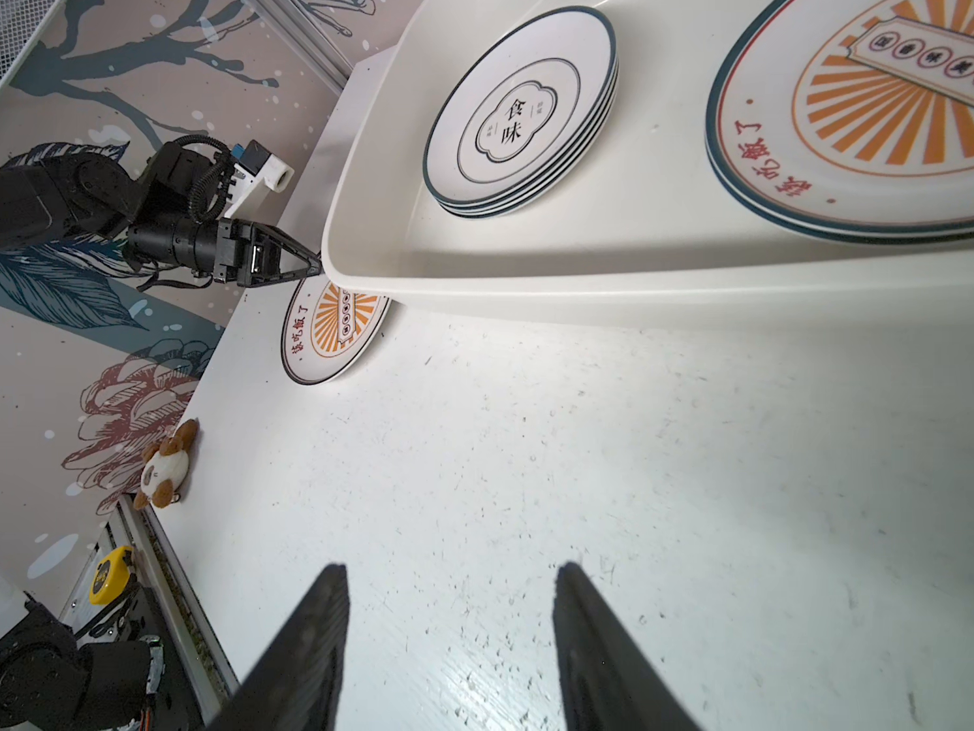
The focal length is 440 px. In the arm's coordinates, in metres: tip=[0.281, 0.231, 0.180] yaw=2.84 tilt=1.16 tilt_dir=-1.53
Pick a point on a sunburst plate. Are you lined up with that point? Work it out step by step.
Sunburst plate: at (911, 96)
Spot straight below the gripper: (663, 610)
Gap right in the picture ≈ 0.172 m
Gap up in the picture ≈ 0.193 m
Picture right, in the arm's axes = (cos(yaw), sin(yaw)) = (cos(2.84), sin(2.84)) = (-0.955, 0.297)
Picture up, in the arm's axes = (-sin(yaw), cos(yaw)) = (-0.297, -0.955)
Move = gap right × picture right + gap up × picture up = 0.172 × (-0.955, 0.297) + 0.193 × (-0.297, -0.955) = (-0.222, -0.133) m
Target = tip + move = (0.281, 0.231) + (-0.222, -0.133) = (0.059, 0.098) m
Length of the move = √((-0.222)² + (-0.133)²) = 0.259 m
Lined up (within 0.02 m)? 0.259 ≥ 0.02, so no
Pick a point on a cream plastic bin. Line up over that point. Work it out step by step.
Cream plastic bin: at (504, 286)
Spot straight below the gripper: (663, 610)
Gap right in the picture ≈ -0.015 m
Gap up in the picture ≈ 0.127 m
Picture right, in the arm's axes = (cos(yaw), sin(yaw)) = (cos(2.84), sin(2.84)) = (-0.955, 0.297)
Picture up, in the arm's axes = (-sin(yaw), cos(yaw)) = (-0.297, -0.955)
Move = gap right × picture right + gap up × picture up = -0.015 × (-0.955, 0.297) + 0.127 × (-0.297, -0.955) = (-0.023, -0.126) m
Target = tip + move = (0.281, 0.231) + (-0.023, -0.126) = (0.258, 0.105) m
Length of the move = √((-0.023)² + (-0.126)²) = 0.128 m
Lined up before the move (within 0.02 m)? 0.128 ≥ 0.02, so no
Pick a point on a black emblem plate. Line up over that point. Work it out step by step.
Black emblem plate: at (518, 109)
Spot straight below the gripper: (663, 610)
Gap right in the picture ≈ -0.016 m
Gap up in the picture ≈ 0.342 m
Picture right, in the arm's axes = (cos(yaw), sin(yaw)) = (cos(2.84), sin(2.84)) = (-0.955, 0.297)
Picture up, in the arm's axes = (-sin(yaw), cos(yaw)) = (-0.297, -0.955)
Move = gap right × picture right + gap up × picture up = -0.016 × (-0.955, 0.297) + 0.342 × (-0.297, -0.955) = (-0.086, -0.331) m
Target = tip + move = (0.281, 0.231) + (-0.086, -0.331) = (0.195, -0.100) m
Length of the move = √((-0.086)² + (-0.331)²) = 0.342 m
Lined up before the move (within 0.02 m)? 0.342 ≥ 0.02, so no
